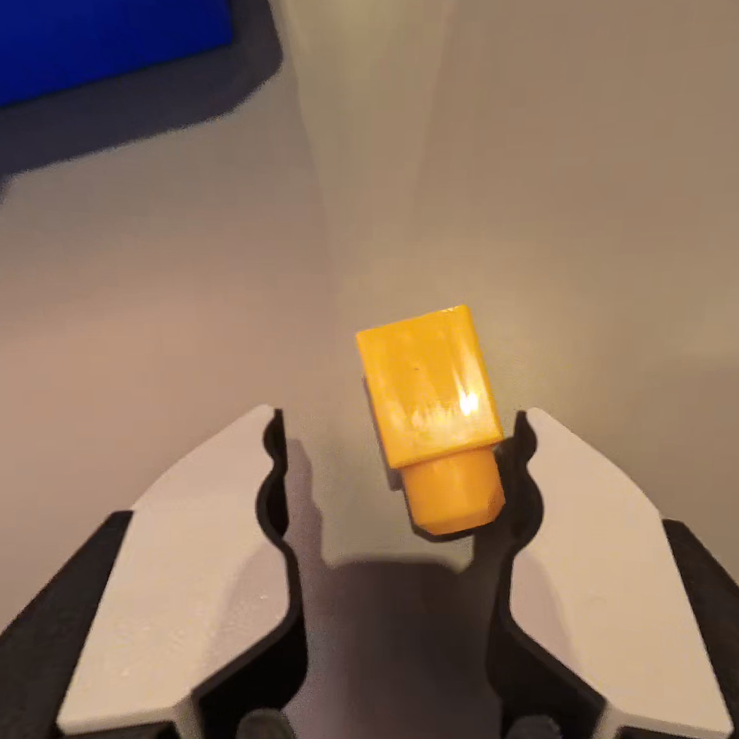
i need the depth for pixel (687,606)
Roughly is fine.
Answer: 0.07 m or so.
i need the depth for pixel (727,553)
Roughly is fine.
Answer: 0.14 m or so.
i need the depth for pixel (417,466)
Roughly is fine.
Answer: 0.14 m or so.
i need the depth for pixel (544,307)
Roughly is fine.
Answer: 0.17 m or so.
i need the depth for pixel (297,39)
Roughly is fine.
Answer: 0.21 m or so.
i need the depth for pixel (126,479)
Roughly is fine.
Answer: 0.17 m or so.
